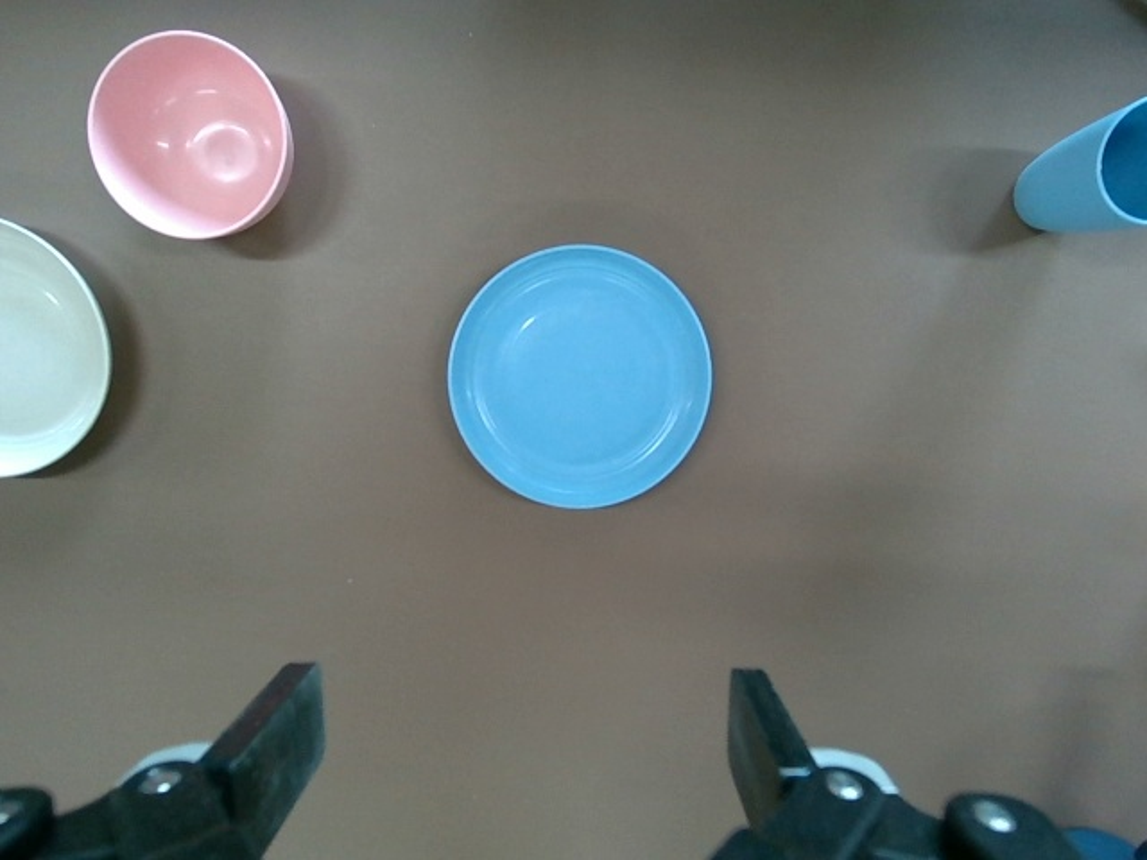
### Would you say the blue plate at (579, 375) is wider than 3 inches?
yes

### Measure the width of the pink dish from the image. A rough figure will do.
about 5 inches

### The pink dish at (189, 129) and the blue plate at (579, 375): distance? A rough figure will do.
about 13 inches

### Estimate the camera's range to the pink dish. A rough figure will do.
about 20 inches

